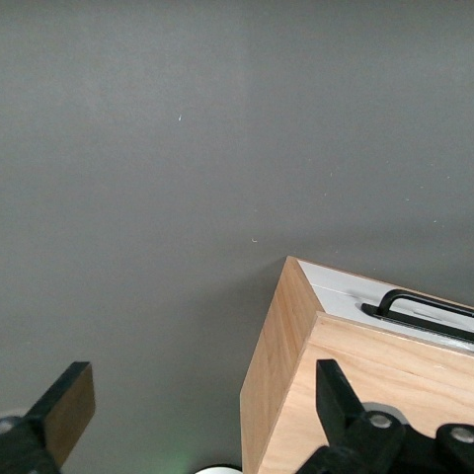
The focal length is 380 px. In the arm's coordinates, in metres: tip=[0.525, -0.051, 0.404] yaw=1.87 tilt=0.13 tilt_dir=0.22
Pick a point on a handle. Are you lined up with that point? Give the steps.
Handle: pixel (383, 311)
Spot straight below the gripper: (226, 223)
Gap right in the picture ≈ 0.175 m
Gap up in the picture ≈ -0.072 m
Picture right, in the arm's axes = (cos(yaw), sin(yaw)) = (cos(1.87), sin(1.87)) = (-0.295, 0.956)
Picture up, in the arm's axes = (-sin(yaw), cos(yaw)) = (-0.956, -0.295)
Move = gap right × picture right + gap up × picture up = 0.175 × (-0.295, 0.956) + (-0.072) × (-0.956, -0.295) = (0.017, 0.189) m
Target = tip + move = (0.525, -0.051) + (0.017, 0.189) = (0.542, 0.138) m
Length of the move = √(0.017² + 0.189²) = 0.190 m
Lined up (within 0.02 m)? 0.190 ≥ 0.02, so no
